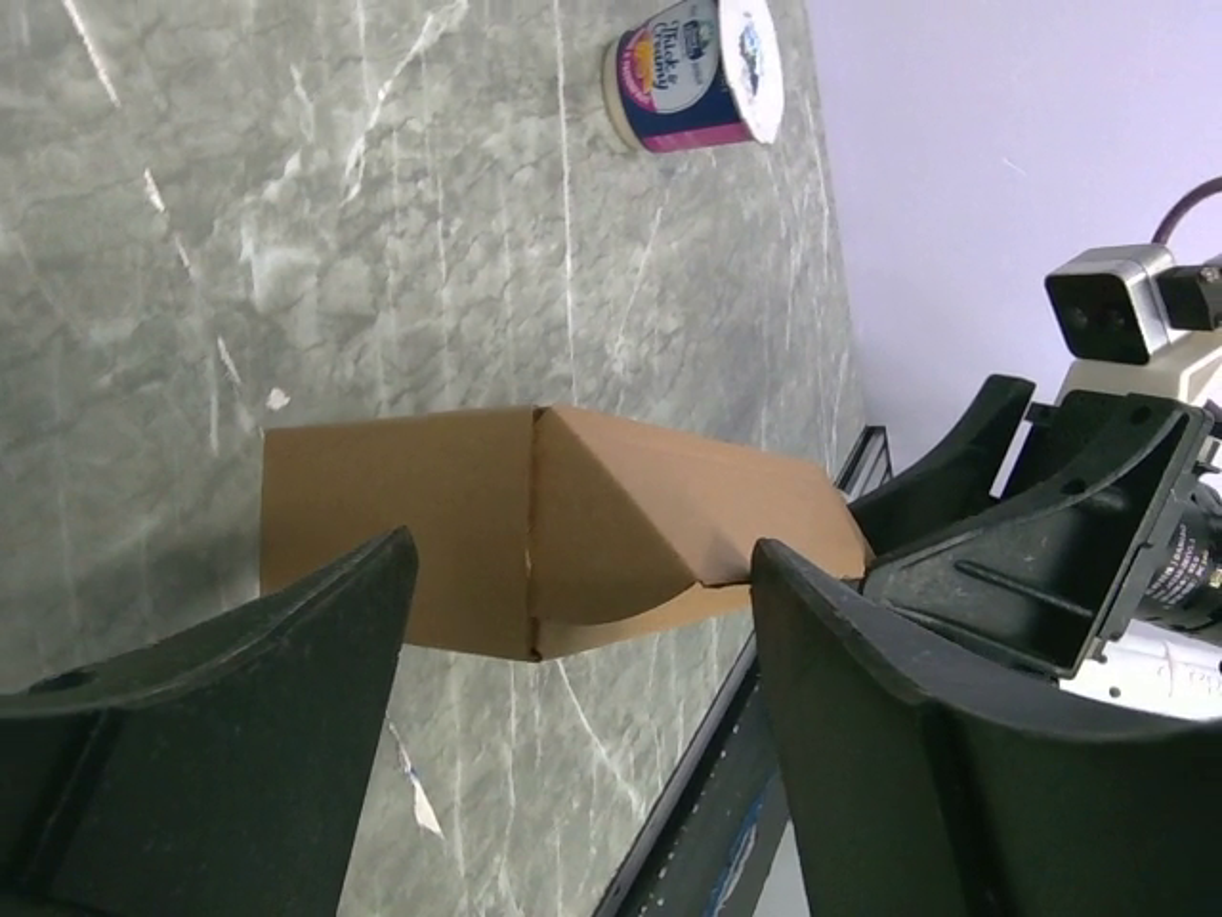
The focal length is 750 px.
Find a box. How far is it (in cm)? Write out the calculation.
Pixel: (575, 530)
Endpoints: (565, 407), (565, 654)
Apparent span = 654 − 407 = 247 px
Real span ≈ 5.0 cm
Distance from the camera = focal length × real span ÷ apparent span = 750 × 5.0 ÷ 247 = 15.2 cm
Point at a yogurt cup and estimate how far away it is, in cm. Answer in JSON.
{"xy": [694, 81], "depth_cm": 31.4}
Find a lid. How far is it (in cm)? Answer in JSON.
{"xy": [753, 75], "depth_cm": 32.6}
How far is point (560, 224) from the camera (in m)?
0.313
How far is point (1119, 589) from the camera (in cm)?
25.1
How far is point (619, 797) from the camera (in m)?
0.343
